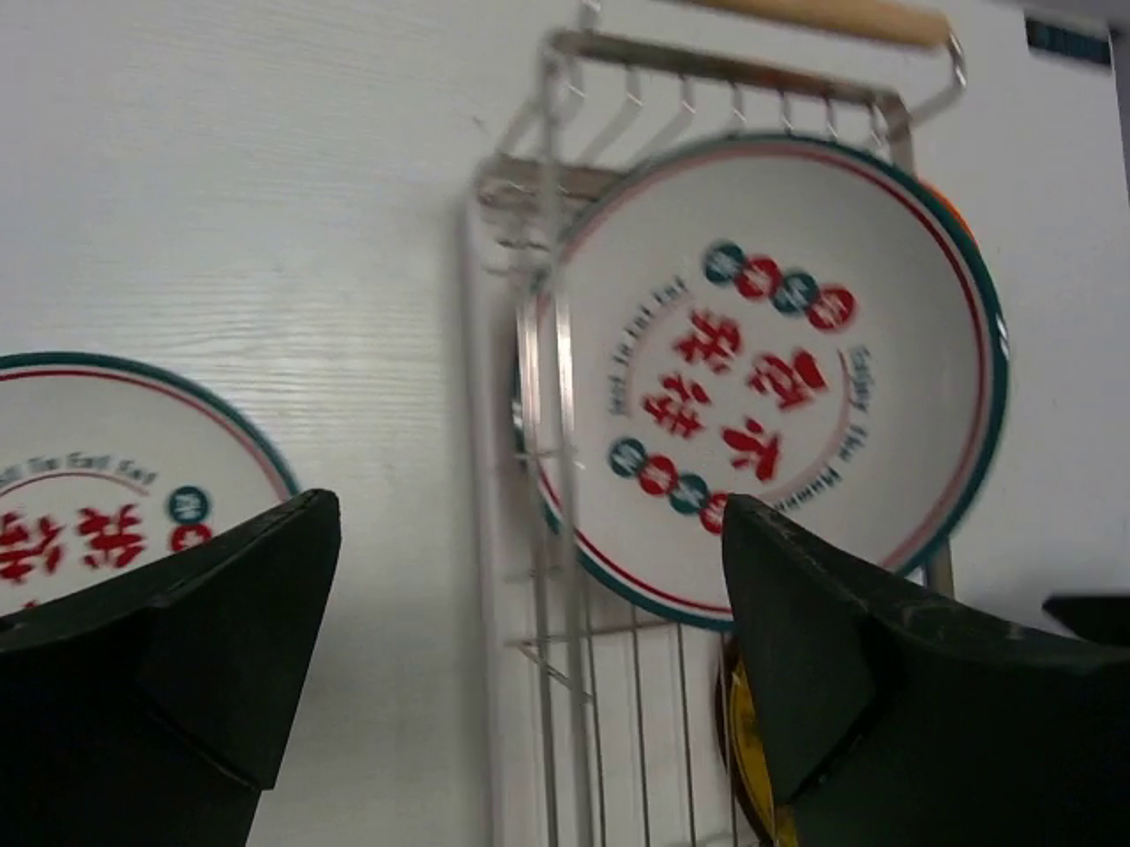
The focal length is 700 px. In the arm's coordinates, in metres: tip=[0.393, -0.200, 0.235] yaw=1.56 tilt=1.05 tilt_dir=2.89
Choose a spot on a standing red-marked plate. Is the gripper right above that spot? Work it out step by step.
Standing red-marked plate: at (777, 380)
Spot straight below the gripper: (378, 511)
Gap right in the image ≈ 0.138 m
Gap up in the image ≈ 0.052 m
Image right, in the arm's axes = (cos(yaw), sin(yaw)) = (cos(1.56), sin(1.56)) = (0.011, 1.000)
Image up, in the arm's axes = (-sin(yaw), cos(yaw)) = (-1.000, 0.011)
Move = gap right × image right + gap up × image up = 0.138 × (0.011, 1.000) + 0.052 × (-1.000, 0.011) = (-0.050, 0.139) m
Goal = tip + move = (0.393, -0.200) + (-0.050, 0.139) = (0.343, -0.061) m
Length of the move = √((-0.050)² + 0.139²) = 0.148 m
Lined up (within 0.02 m)? 0.148 ≥ 0.02, so no
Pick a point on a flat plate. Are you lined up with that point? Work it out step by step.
Flat plate: at (106, 459)
Spot straight below the gripper: (378, 511)
Gap right in the image ≈ -0.121 m
Gap up in the image ≈ 0.022 m
Image right, in the arm's axes = (cos(yaw), sin(yaw)) = (cos(1.56), sin(1.56)) = (0.011, 1.000)
Image up, in the arm's axes = (-sin(yaw), cos(yaw)) = (-1.000, 0.011)
Move = gap right × image right + gap up × image up = -0.121 × (0.011, 1.000) + 0.022 × (-1.000, 0.011) = (-0.023, -0.121) m
Goal = tip + move = (0.393, -0.200) + (-0.023, -0.121) = (0.370, -0.321) m
Length of the move = √((-0.023)² + (-0.121)²) = 0.123 m
Lined up (within 0.02 m)? 0.123 ≥ 0.02, so no
